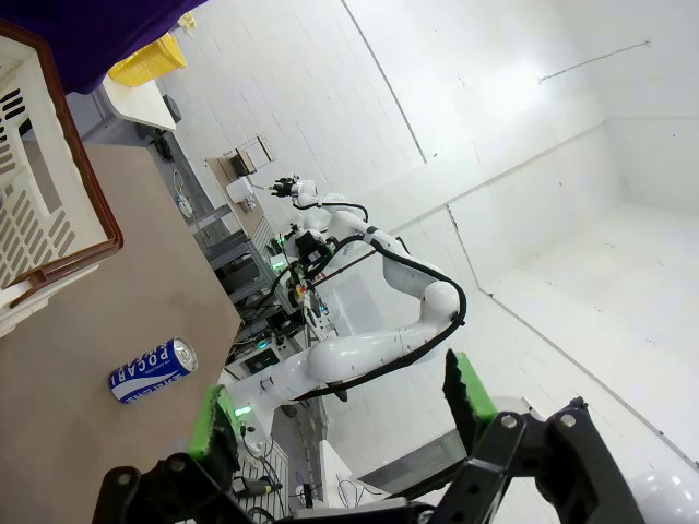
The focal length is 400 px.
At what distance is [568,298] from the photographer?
385.2 cm

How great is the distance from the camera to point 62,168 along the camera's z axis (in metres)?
0.294

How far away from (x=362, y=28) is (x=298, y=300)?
311.0cm

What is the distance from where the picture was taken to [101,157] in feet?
2.348

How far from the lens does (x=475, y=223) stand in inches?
185.82

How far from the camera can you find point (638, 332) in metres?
2.833

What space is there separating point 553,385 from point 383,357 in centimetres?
269.8

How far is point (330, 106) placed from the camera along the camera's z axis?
411.7cm

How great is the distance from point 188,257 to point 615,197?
18.844 feet

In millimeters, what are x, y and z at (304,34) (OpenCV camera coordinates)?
(-530, -2600, 3807)

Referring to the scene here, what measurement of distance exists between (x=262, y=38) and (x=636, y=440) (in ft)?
16.560

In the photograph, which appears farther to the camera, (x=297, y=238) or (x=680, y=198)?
(x=680, y=198)

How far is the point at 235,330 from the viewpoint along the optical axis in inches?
42.22

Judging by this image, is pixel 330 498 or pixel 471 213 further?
pixel 471 213

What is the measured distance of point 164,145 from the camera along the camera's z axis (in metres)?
3.630

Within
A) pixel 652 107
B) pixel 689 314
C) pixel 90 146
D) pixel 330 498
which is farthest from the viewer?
pixel 652 107

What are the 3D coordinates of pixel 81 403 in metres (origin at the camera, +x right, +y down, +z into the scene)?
(-0.342, 0.168, 0.396)
